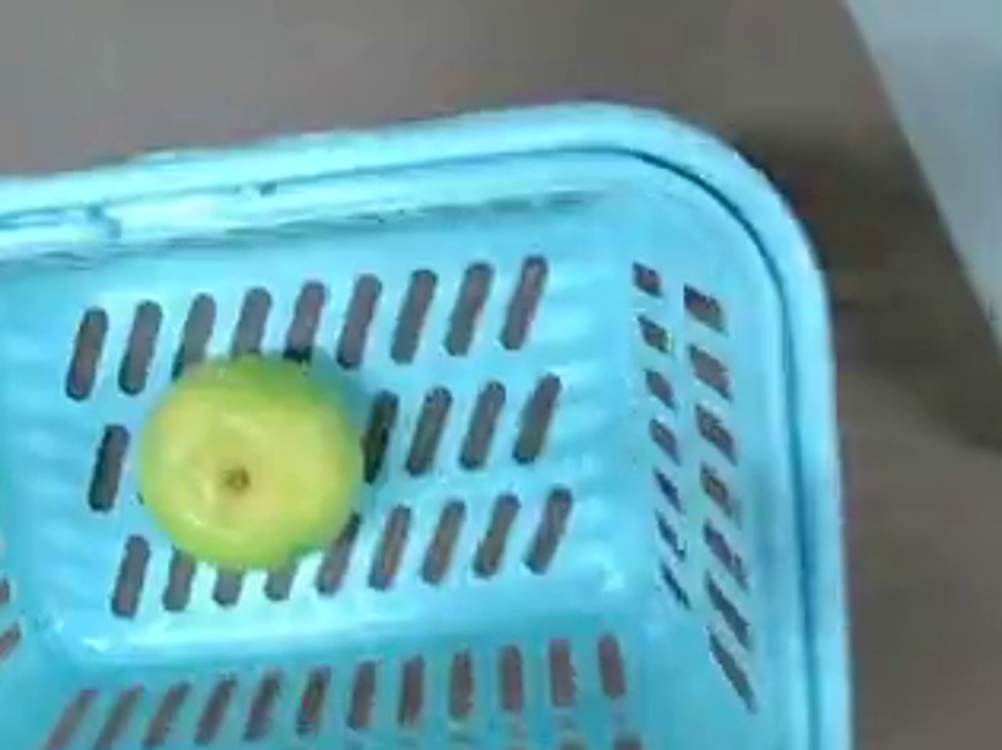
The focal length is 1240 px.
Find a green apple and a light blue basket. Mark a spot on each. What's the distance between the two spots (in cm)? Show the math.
Green apple: pixel (246, 462), depth ≈ 43.4 cm
Light blue basket: pixel (227, 189), depth ≈ 30.0 cm
Gap across the image ≈ 7.2 cm
Depth gap = 43.4 − 30.0 = 13.4 cm
Total distance = √(gap across the image² + depth gap²) = √(7.2² + 13.4²) = 15.2 cm
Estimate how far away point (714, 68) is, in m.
0.464
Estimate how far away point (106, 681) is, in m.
0.508
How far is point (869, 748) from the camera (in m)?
0.529
